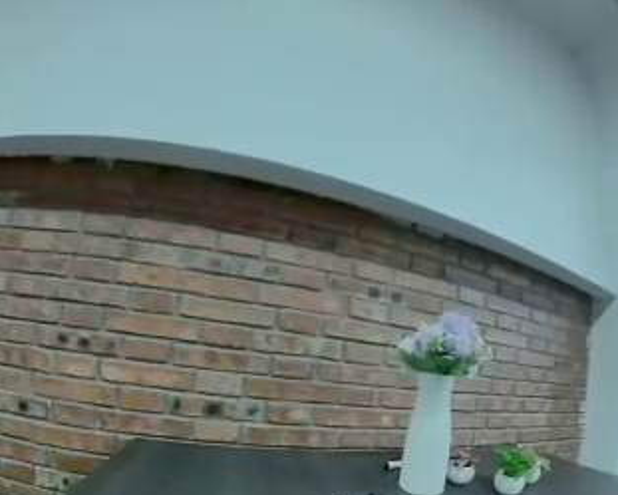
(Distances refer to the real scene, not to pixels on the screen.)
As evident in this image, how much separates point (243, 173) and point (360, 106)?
0.361 metres

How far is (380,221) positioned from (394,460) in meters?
0.661

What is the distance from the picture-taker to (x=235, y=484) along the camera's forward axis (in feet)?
1.335

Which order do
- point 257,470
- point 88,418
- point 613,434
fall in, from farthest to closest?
point 613,434, point 88,418, point 257,470

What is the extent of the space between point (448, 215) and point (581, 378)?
0.996m

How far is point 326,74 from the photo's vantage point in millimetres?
847

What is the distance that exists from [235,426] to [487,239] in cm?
89.4

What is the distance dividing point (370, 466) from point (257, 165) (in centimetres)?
75.1

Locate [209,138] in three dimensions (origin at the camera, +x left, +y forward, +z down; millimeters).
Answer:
(226, 713, -256)

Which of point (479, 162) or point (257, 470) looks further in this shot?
point (479, 162)

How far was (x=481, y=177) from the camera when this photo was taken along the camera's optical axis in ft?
2.825

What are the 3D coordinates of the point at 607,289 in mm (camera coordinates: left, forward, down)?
(-1222, 901, 75)

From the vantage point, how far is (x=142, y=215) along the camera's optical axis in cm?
75.9

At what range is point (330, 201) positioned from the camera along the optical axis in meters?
0.874

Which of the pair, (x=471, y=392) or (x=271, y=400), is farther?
(x=471, y=392)

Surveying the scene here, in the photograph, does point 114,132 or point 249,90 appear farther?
point 249,90

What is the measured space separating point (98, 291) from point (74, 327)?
0.342ft

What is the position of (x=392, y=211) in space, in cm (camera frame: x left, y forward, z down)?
(-22.6, 83.5, -10.5)

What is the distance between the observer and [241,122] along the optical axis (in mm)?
742

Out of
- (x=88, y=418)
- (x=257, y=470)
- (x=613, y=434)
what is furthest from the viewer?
(x=613, y=434)

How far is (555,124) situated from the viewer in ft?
3.582

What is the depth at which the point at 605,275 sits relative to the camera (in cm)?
91.6

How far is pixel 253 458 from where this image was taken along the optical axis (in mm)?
541
